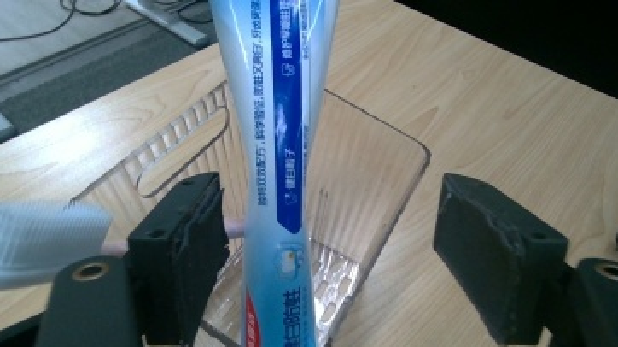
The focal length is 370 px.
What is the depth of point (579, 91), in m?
0.374
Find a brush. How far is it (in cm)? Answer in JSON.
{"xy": [41, 235], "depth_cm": 7.6}
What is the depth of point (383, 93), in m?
0.349
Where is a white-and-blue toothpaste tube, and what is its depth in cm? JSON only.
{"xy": [274, 31], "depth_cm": 13.4}
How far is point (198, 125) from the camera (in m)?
0.152
